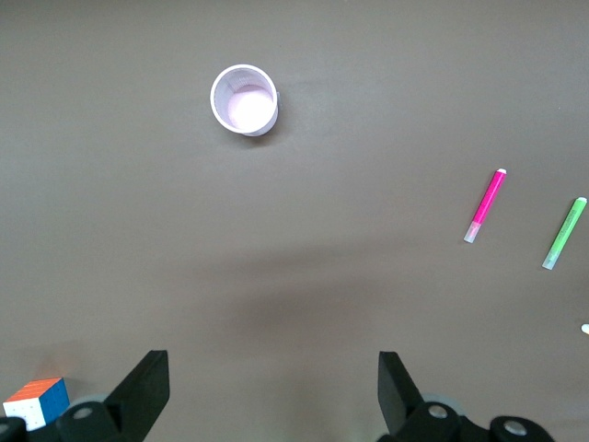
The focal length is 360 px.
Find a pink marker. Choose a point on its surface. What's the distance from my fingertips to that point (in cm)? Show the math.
Where the fingertips would meet: pixel (275, 359), depth ≈ 16.4 cm
Pink marker: pixel (500, 175), depth ≈ 57.8 cm
Ahead = object depth - fingertip depth = 57.8 - 16.4 = 41.4 cm
Right of the fingertips ≈ 34.1 cm
Down from the fingertips ≈ -14.3 cm
Straight-line distance = √(ahead² + right² + down²) = √(41.4² + 34.1² + (-14.3)²) = 55.5 cm
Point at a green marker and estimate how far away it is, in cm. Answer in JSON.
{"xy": [563, 232], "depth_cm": 59.8}
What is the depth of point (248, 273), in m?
0.612
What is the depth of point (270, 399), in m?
0.656
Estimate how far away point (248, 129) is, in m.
0.517
